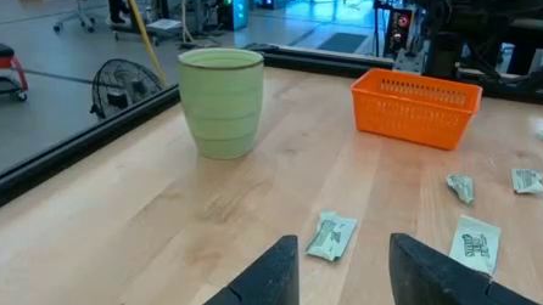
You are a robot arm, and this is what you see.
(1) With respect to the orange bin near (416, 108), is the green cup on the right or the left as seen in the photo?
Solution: Left
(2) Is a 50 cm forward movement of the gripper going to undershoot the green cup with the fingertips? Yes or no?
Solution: No
